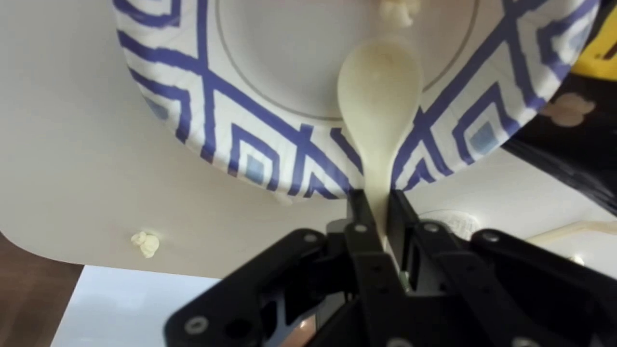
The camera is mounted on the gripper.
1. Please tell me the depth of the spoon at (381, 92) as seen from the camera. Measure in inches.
6.4 in
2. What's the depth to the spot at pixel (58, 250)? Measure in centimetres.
30.9 cm
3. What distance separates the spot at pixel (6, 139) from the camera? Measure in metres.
0.200 m
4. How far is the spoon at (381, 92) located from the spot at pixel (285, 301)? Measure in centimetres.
10.3 cm
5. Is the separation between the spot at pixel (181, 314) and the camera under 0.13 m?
Yes
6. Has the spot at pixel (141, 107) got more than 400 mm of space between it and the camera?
No
